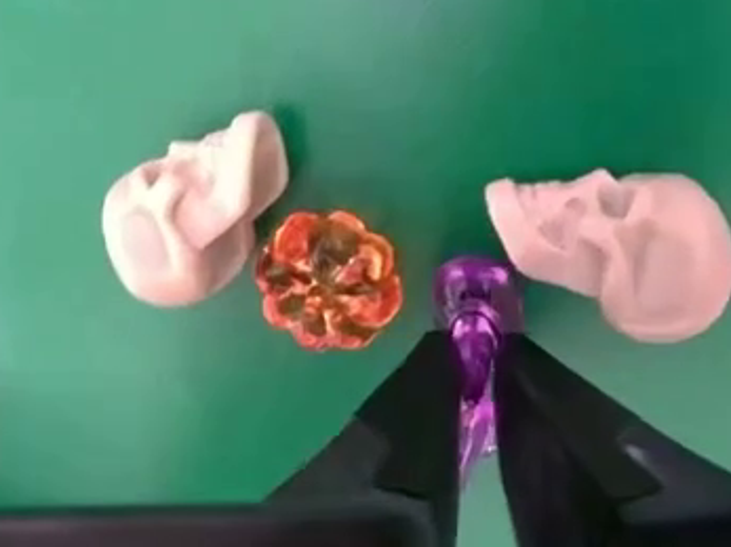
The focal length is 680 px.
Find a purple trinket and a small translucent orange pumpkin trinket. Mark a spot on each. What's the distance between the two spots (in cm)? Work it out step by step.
Purple trinket: pixel (479, 306), depth ~ 10.8 cm
Small translucent orange pumpkin trinket: pixel (329, 282), depth ~ 10.8 cm
Difference in the image plane ~ 2.4 cm
Depth difference = 10.8 - 10.8 = 0.0 cm
Straight-line distance = sqrt(difference in the image plane**2 + depth difference**2) = sqrt(2.4**2 + 0.0**2) = 2.4 cm
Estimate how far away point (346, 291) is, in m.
0.108
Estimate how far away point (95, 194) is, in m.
0.116
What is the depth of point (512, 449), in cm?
8.9
